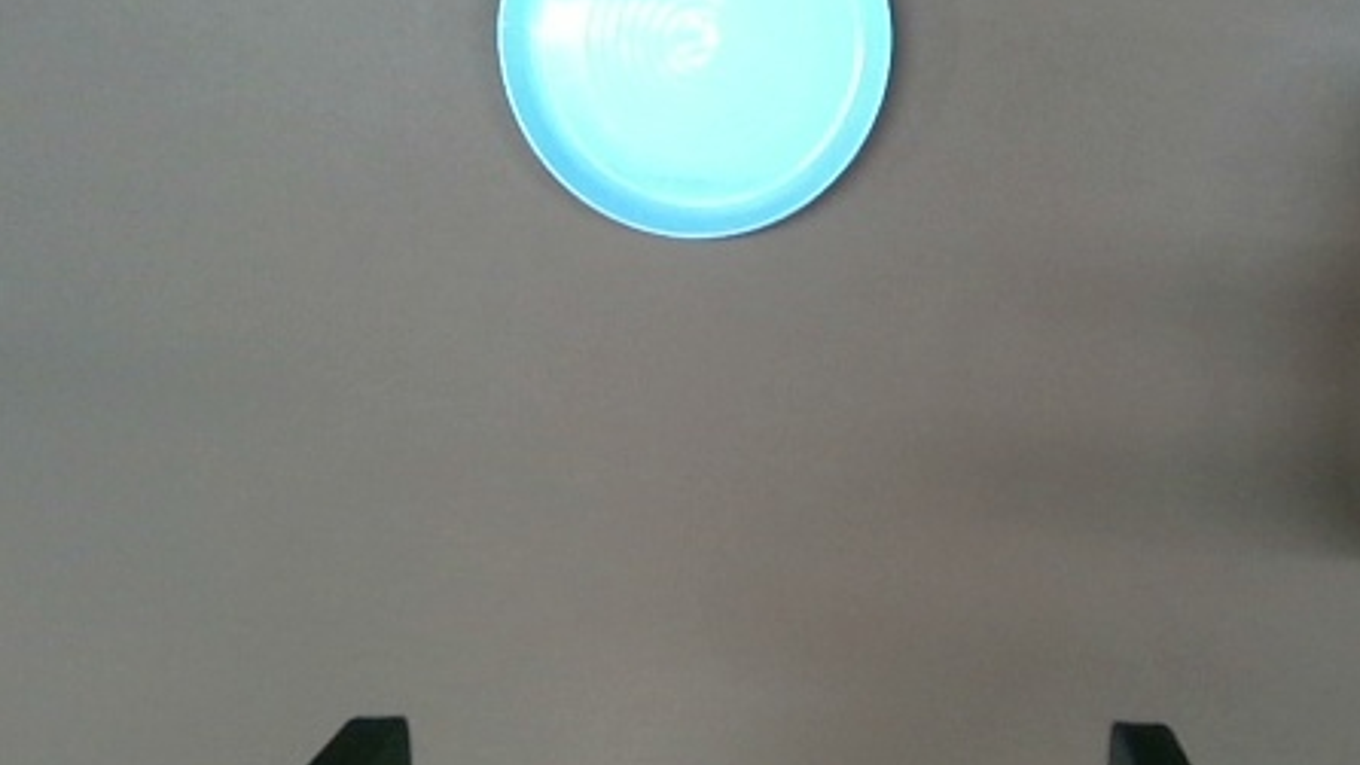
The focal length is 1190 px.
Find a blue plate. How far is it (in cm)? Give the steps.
Position in the image: (690, 7)
Edges: (498, 36), (891, 36)
Size in pixels = 891 - 498 = 393 px
Physical size: about 18.5 cm
Depth = focal length * physical size / size in pixels = 1190 * 18.5 / 393 = 56.0 cm
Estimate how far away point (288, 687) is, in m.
0.635
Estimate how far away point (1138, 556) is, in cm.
61.6
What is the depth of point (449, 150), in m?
0.582
